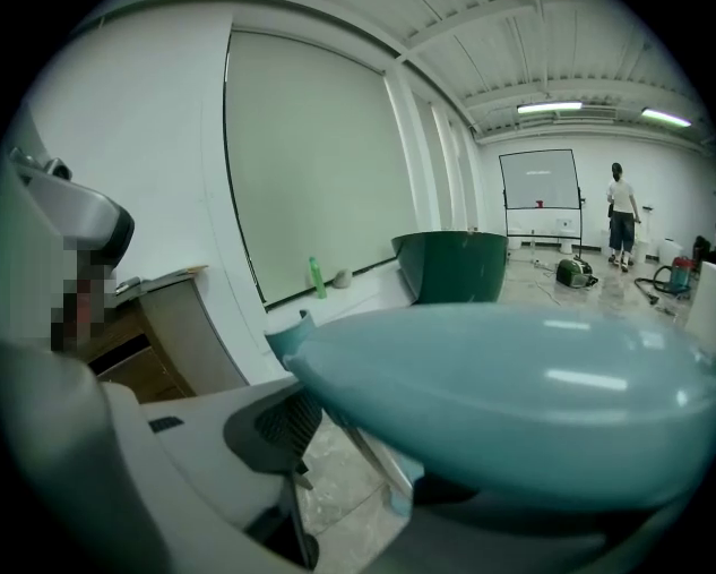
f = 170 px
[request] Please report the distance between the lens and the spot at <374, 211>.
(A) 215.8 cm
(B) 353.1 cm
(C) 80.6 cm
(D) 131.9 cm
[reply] (D) 131.9 cm
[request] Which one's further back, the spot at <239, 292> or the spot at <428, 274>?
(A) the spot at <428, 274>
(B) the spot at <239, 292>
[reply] (A) the spot at <428, 274>
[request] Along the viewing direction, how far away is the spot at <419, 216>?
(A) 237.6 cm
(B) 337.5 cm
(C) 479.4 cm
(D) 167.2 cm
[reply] (D) 167.2 cm
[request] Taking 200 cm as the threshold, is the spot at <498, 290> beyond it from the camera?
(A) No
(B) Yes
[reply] (A) No
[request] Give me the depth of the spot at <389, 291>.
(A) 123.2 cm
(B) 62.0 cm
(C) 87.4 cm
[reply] (A) 123.2 cm
